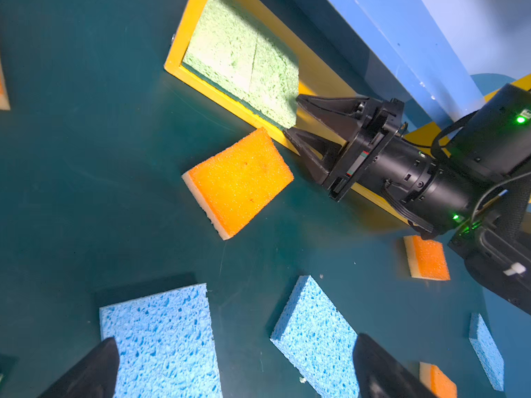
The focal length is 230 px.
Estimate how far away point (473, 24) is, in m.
0.430
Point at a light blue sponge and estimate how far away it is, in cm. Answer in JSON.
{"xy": [482, 340], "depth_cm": 47.3}
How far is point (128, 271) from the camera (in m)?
0.173
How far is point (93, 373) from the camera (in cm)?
7.4
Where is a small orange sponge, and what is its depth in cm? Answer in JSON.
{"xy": [234, 183], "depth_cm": 22.0}
